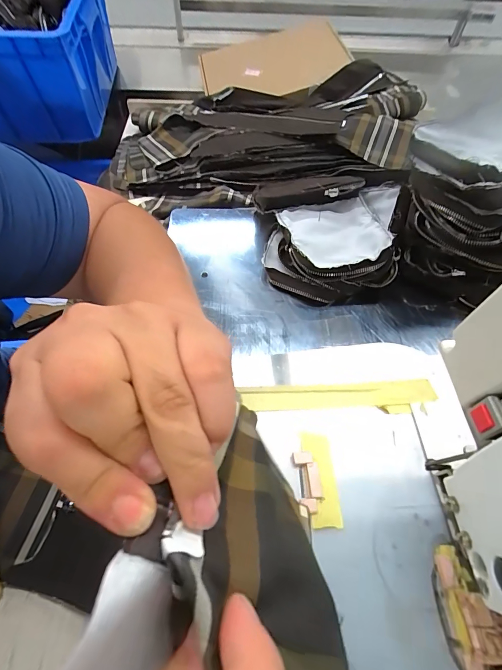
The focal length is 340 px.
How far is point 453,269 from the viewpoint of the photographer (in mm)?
377

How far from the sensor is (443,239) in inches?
13.78

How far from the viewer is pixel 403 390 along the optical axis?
33.8 cm

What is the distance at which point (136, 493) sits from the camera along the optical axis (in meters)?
0.12

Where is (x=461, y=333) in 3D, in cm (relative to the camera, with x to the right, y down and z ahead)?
(12.4, -0.2, 19.9)

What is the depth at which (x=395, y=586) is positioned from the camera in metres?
0.26

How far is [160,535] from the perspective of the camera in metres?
0.12

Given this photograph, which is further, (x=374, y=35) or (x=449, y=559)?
(x=374, y=35)

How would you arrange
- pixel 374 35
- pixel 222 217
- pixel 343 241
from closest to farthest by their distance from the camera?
pixel 343 241 → pixel 222 217 → pixel 374 35

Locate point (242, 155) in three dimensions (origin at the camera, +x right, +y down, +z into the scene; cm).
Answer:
(-1.3, -27.9, 50.7)

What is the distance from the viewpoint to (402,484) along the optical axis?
29.7 centimetres

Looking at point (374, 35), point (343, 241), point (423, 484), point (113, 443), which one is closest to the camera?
point (113, 443)

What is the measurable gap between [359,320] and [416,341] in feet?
0.21

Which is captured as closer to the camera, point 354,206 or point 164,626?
point 164,626

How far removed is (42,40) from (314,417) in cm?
74.4

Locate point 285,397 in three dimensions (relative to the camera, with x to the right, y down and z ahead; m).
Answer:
(0.033, 0.059, 0.329)

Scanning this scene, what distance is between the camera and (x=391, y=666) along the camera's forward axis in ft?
0.79

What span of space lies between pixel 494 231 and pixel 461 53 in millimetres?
934

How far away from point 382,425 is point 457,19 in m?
1.06

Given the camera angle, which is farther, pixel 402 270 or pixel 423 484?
pixel 402 270

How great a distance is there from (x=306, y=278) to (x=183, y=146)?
320mm

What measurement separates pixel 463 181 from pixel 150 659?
0.37 metres

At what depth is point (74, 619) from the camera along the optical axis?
265 mm
